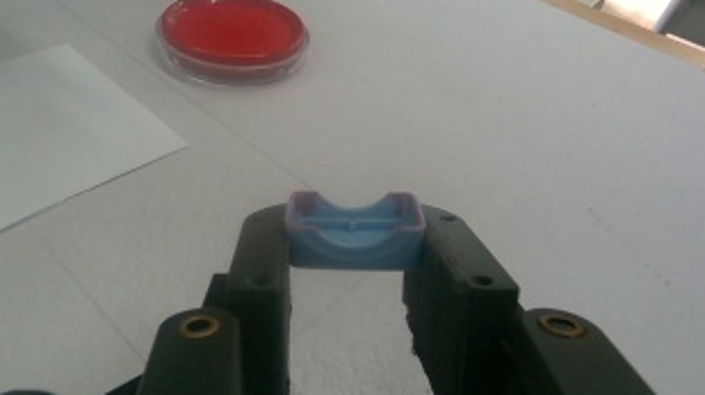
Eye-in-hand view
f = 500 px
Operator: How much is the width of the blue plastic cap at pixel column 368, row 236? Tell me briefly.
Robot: Best guess: 1.0 cm.
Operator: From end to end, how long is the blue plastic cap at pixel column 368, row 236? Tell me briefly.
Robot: 2.2 cm, roughly.
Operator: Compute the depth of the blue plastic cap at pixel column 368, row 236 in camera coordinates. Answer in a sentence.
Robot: Its depth is about 8.1 cm.
